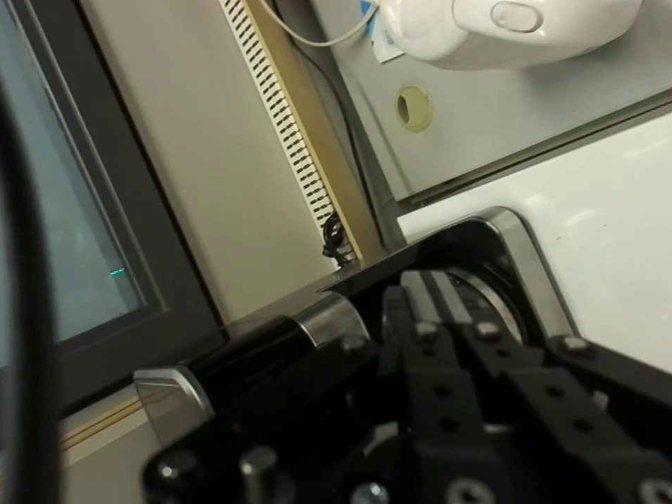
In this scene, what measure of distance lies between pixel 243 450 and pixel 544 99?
64.0 cm

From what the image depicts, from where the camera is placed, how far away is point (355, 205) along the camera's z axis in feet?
2.577

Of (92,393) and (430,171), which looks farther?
(430,171)

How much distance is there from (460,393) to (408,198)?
769mm

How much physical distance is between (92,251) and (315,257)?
32.0 cm

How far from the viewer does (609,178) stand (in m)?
0.442

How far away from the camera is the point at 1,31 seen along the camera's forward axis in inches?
26.87

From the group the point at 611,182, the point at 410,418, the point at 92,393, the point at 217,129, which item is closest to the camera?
the point at 410,418

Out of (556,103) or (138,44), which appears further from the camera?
(138,44)

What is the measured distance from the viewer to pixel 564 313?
1.609 ft

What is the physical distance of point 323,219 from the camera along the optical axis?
2.637 feet

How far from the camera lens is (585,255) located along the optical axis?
47.7 cm

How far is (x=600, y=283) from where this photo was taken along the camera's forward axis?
47.4 cm

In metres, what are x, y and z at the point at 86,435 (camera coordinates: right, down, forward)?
(-0.275, 0.202, 0.565)

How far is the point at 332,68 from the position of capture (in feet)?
2.892

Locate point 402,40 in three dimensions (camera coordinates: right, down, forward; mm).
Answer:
(60, -192, 468)

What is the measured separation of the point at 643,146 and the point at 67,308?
65.4cm

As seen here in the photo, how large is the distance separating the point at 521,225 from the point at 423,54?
184 mm

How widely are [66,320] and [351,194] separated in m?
0.429

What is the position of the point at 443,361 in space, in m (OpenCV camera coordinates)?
(0.024, 0.025, 0.115)

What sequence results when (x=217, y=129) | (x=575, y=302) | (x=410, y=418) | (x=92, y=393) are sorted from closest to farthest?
(x=410, y=418), (x=575, y=302), (x=92, y=393), (x=217, y=129)

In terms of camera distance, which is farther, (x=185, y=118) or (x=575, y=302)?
(x=185, y=118)

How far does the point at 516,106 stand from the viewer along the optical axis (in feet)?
2.153
